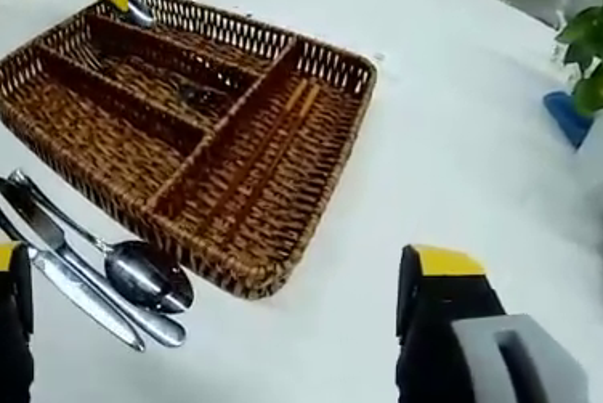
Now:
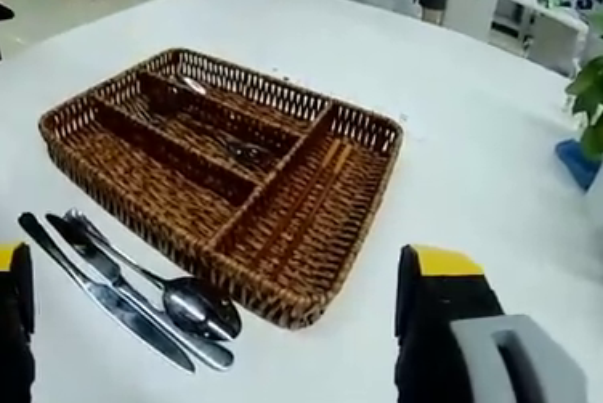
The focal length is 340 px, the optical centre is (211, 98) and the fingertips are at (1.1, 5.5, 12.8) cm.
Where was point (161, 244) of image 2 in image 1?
[104, 204]
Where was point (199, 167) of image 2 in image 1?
[146, 114]
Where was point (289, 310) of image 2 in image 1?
[242, 281]
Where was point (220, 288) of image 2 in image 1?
[167, 253]
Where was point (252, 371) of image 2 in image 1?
[207, 347]
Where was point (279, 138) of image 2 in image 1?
[236, 79]
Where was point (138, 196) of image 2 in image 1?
[82, 150]
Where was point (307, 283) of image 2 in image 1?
[267, 245]
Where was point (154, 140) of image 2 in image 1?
[99, 87]
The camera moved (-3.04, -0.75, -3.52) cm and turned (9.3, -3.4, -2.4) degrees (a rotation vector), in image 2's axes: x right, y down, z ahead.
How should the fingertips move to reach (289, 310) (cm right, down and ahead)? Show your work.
Same point in image 1: (242, 281)
Lens distortion: too large to triangulate
Depth ≈ 20.3 cm
Right of the camera ≈ 5.6 cm
Down from the camera ≈ 15.1 cm
From the fingertips = (right, down, depth) - fingertips = (5.6, 15.1, 20.3) - (1.1, 5.5, 12.8) = (4.5, 9.6, 7.5) cm
Between the fingers? no
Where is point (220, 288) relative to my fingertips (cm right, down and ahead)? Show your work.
Same point in image 1: (167, 253)
Lens distortion: too large to triangulate
Depth ≈ 24.2 cm
Right of the camera ≈ 0.8 cm
Down from the camera ≈ 15.3 cm
From the fingertips = (right, down, depth) - fingertips = (0.8, 15.3, 24.2) - (1.1, 5.5, 12.8) = (-0.3, 9.8, 11.4) cm
Between the fingers? no
